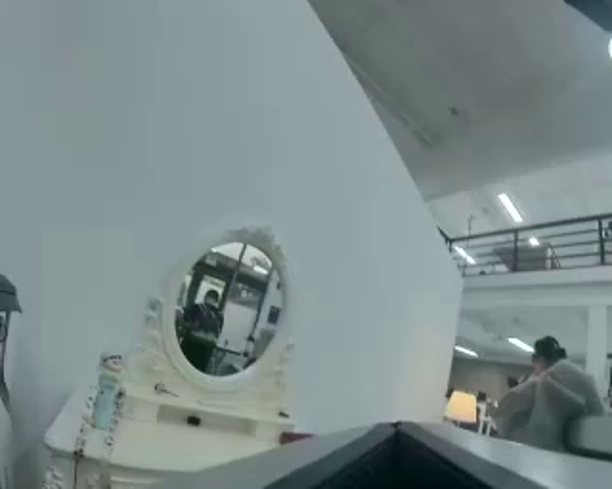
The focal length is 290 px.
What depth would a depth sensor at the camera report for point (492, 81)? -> 3.68 m
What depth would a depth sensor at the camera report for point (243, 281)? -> 1.33 m
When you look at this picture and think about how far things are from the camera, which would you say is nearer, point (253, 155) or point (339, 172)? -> Point (253, 155)
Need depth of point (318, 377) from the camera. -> 1.36 m
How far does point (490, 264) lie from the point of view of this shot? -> 3.90 m
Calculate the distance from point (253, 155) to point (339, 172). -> 0.50 m
